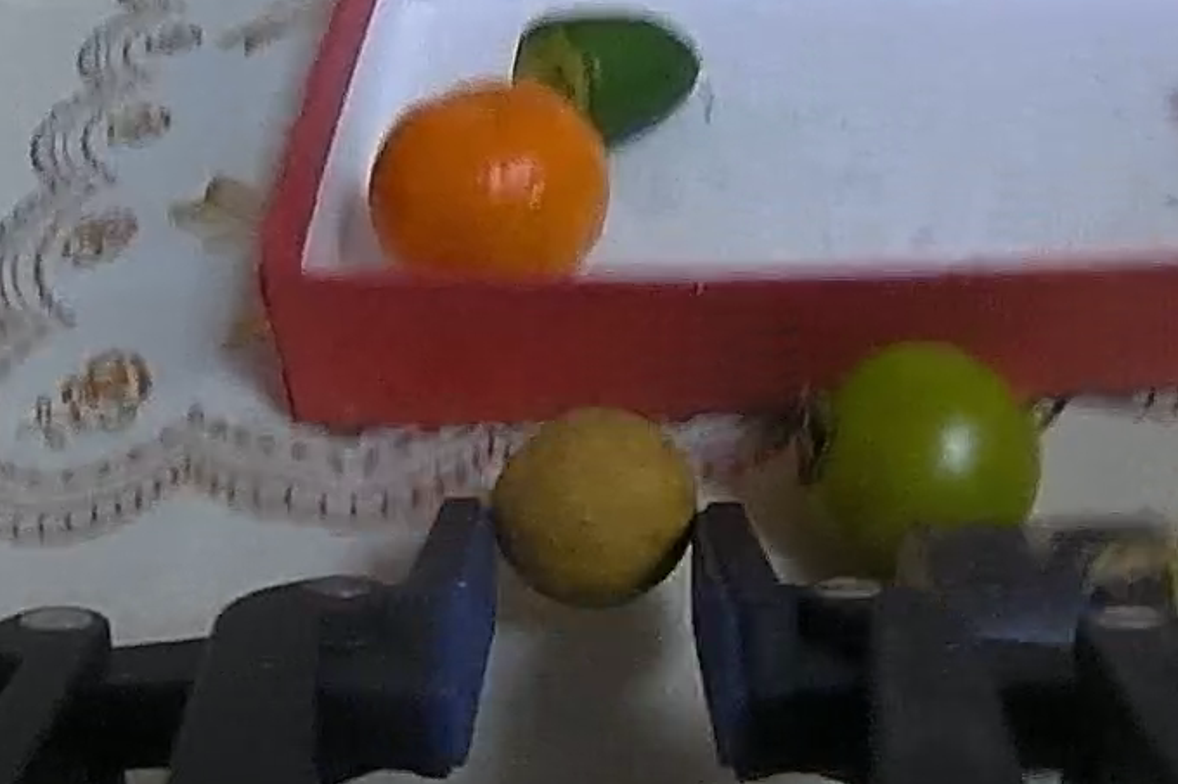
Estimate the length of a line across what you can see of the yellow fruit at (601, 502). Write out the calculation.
Physical size ≈ 2.4 cm
Endpoints: (525, 579), (666, 438)
Size in pixels = √((666 − 525)² + (579 − 438)²) = 199 px
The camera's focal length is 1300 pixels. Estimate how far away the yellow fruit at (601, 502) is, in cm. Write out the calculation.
Depth = focal length × physical size ÷ size in pixels = 1300 × 2.4 ÷ 199 = 15.7 cm
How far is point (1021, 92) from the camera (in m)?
0.306
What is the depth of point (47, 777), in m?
0.075
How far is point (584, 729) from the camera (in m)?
0.164
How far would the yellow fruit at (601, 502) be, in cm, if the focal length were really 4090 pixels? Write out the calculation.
Depth = focal length × physical size ÷ size in pixels = 4090 × 2.4 ÷ 199 = 49.3 cm
